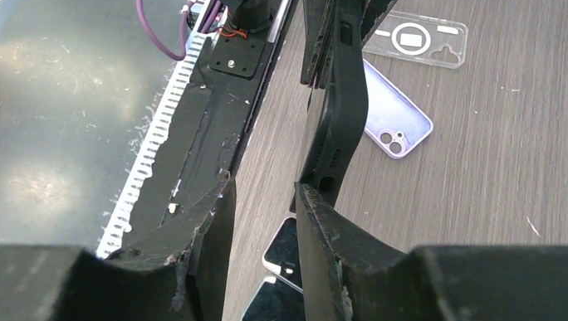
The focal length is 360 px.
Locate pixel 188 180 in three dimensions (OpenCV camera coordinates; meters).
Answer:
(-0.128, 0.026, 0.476)

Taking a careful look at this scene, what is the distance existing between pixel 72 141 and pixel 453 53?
0.560m

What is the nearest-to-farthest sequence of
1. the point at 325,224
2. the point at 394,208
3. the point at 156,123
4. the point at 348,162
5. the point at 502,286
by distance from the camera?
the point at 502,286, the point at 325,224, the point at 348,162, the point at 394,208, the point at 156,123

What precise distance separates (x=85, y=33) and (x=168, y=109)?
0.198 meters

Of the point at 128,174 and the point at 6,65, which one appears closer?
the point at 128,174

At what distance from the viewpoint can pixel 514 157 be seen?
0.478m

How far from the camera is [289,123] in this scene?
498 millimetres

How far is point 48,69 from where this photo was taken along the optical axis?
52.6 cm

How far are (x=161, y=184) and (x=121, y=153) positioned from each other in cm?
7.5

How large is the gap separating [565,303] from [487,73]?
0.565 meters

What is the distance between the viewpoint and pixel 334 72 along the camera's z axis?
13.5 cm

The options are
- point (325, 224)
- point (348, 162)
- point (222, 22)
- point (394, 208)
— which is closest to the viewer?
point (325, 224)

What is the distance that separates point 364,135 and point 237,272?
0.245 m

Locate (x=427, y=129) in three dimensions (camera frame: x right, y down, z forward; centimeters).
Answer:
(19.2, -4.2, 48.8)

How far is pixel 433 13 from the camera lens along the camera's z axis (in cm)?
54.3

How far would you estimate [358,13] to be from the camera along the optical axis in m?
0.162

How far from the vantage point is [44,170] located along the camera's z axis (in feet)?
1.576

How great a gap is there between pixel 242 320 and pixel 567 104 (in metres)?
0.515

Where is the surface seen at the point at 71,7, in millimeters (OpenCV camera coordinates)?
(-346, -249, 559)

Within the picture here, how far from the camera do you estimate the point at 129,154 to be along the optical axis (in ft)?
1.593

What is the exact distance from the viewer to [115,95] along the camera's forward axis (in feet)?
1.677

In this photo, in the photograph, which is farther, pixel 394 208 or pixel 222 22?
pixel 222 22

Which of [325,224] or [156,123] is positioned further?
[156,123]
